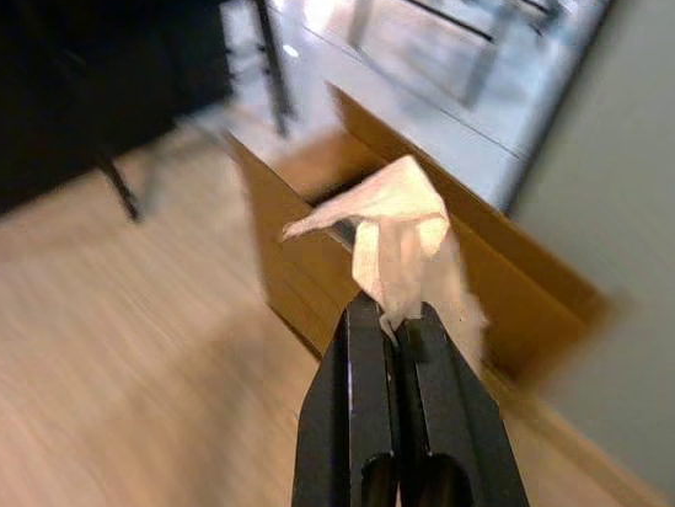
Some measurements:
I need the actual distance from point (512,196) to point (473,123), not the on-screen one. No need to be exact.
0.70 meters
how much behind point (639,169) is point (509,201)
No need to be exact.
0.13 meters
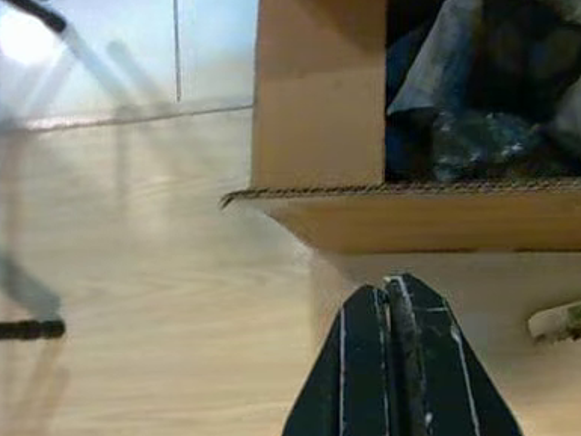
I need the actual distance from point (129,343) to point (412,156), not the on-screen one. No need to be exact.
0.44 meters
how much behind point (444,408) is point (144,141)
No need to be exact.
0.68 meters
